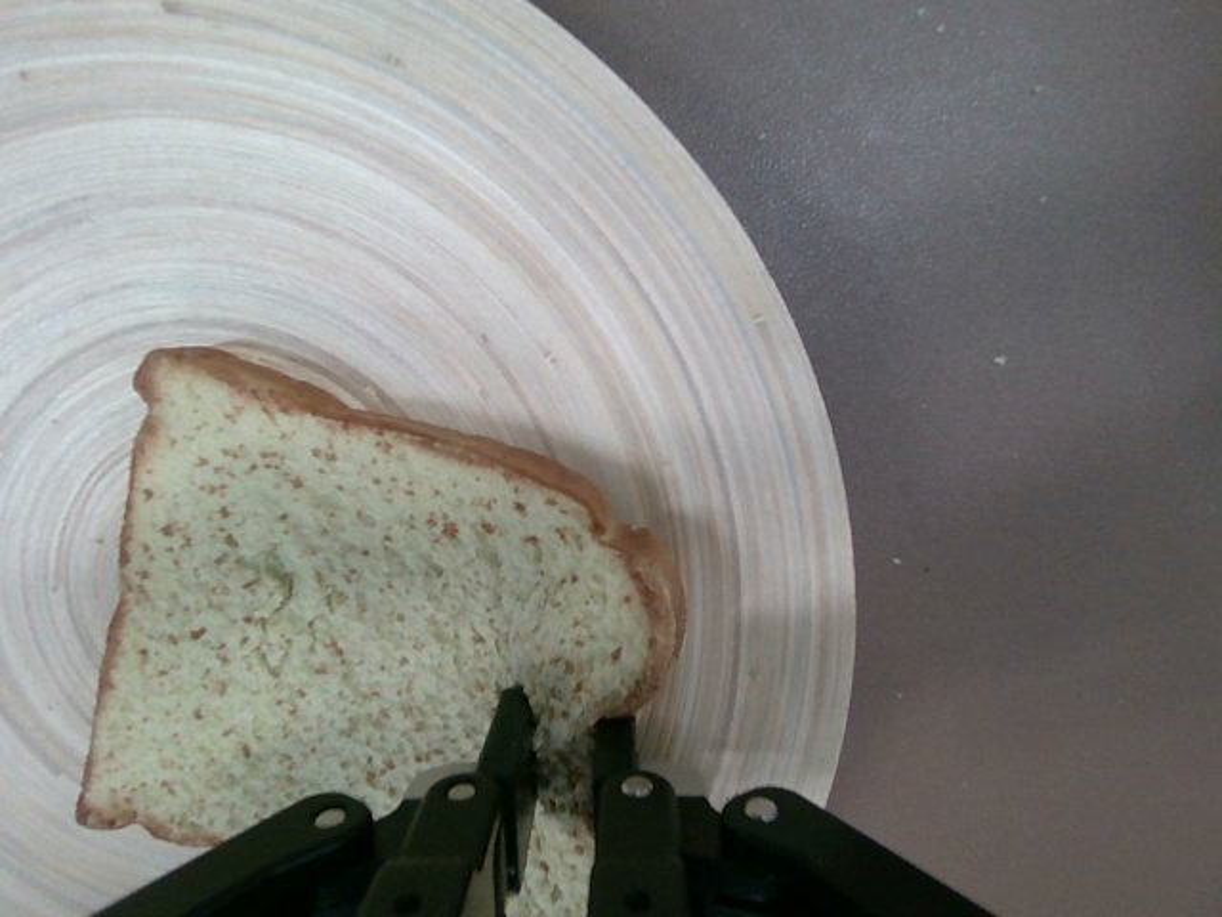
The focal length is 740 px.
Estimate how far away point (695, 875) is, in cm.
10.5
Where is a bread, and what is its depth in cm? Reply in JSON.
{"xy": [346, 574], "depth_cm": 15.1}
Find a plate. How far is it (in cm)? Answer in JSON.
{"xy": [413, 201], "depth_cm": 14.7}
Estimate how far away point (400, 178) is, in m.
0.15
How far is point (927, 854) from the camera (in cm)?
19.8
